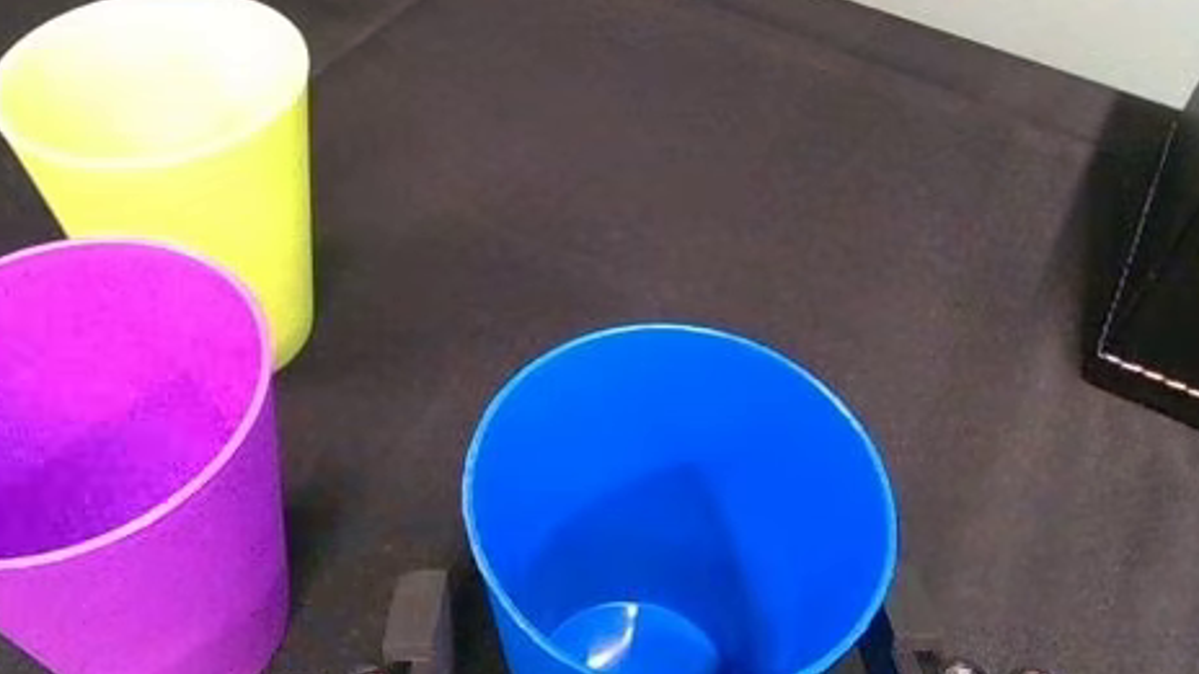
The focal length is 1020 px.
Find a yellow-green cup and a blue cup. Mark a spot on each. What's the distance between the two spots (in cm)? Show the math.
Yellow-green cup: pixel (148, 112), depth ≈ 24.1 cm
Blue cup: pixel (680, 515), depth ≈ 18.7 cm
Gap in the image plane ≈ 14.7 cm
Depth gap = 24.1 − 18.7 = 5.4 cm
Total distance = √(gap in the image plane² + depth gap²) = √(14.7² + 5.4²) = 15.7 cm
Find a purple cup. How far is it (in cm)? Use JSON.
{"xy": [50, 437], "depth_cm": 19.2}
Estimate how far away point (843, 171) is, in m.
0.331
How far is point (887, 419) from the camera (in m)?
0.262
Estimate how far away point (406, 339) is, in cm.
27.2
